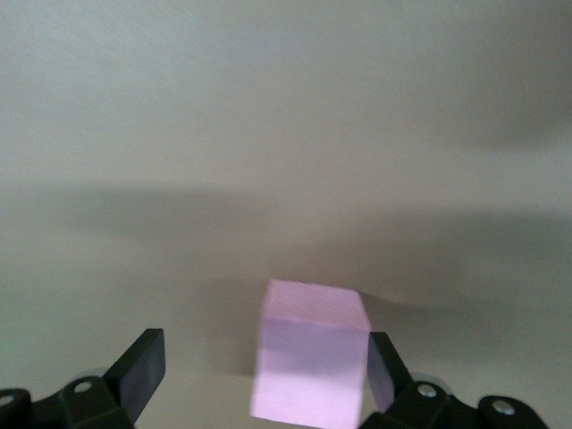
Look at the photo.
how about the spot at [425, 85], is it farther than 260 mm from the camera Nope
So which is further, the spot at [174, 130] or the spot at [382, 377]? The spot at [174, 130]
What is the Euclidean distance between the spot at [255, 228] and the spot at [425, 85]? 138 mm
